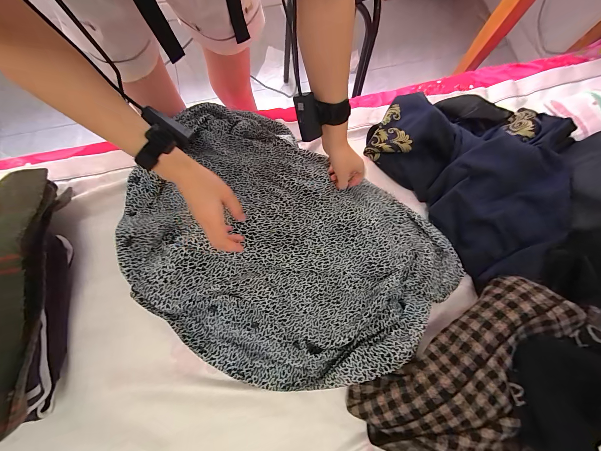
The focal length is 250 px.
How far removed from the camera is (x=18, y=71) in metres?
0.27

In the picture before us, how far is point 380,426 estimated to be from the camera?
0.41 m

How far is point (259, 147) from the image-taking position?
0.54m

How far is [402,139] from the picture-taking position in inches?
20.57

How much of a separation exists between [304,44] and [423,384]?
527 millimetres

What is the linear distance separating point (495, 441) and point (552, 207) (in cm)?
41.2

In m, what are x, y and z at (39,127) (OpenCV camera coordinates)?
(-1.377, -0.518, 1.329)

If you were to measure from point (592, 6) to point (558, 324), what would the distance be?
1383mm

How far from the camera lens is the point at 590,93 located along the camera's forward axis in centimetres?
61.2

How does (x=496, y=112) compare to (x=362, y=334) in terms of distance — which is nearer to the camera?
(x=362, y=334)

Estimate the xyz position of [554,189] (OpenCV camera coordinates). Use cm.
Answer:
(48.3, -6.8, 47.9)

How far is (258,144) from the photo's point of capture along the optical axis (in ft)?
1.78

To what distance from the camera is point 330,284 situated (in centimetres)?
50.9

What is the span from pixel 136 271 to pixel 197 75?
1219 mm

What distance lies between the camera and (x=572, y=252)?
466mm

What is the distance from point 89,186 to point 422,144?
0.73 meters

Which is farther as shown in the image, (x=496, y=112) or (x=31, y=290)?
(x=496, y=112)

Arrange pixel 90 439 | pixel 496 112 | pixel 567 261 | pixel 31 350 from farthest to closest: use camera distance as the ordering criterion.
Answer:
1. pixel 496 112
2. pixel 567 261
3. pixel 90 439
4. pixel 31 350

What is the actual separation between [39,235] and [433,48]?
1.95 meters

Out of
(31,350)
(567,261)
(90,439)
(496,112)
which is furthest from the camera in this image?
(496,112)

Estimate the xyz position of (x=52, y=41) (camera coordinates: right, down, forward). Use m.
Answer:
(-0.275, -0.204, 0.280)

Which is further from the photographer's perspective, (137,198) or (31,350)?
(137,198)

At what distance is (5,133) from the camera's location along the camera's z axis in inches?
50.71
